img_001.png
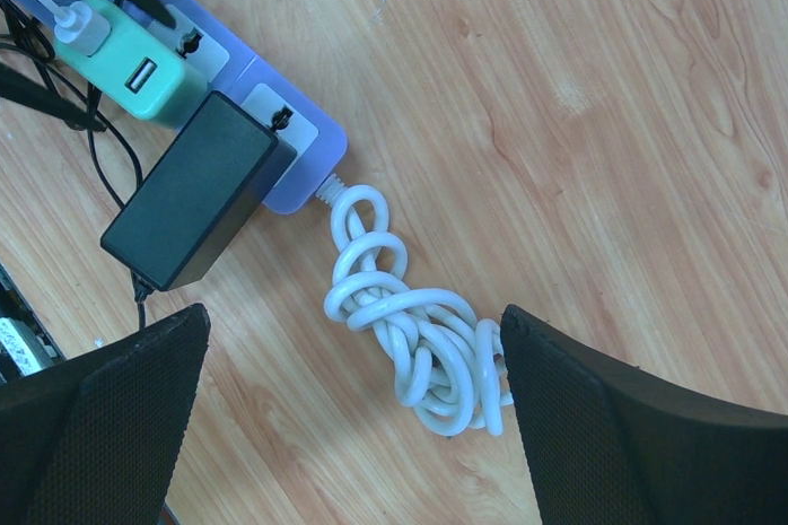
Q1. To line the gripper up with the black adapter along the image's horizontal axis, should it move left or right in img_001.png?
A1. Left

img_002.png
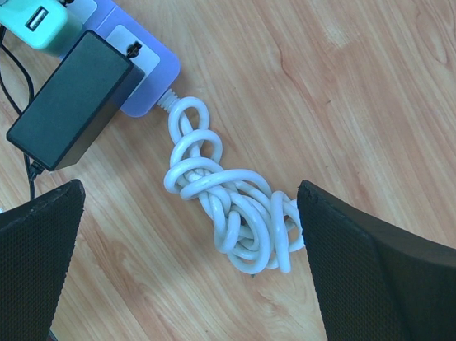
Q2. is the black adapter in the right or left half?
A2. Left

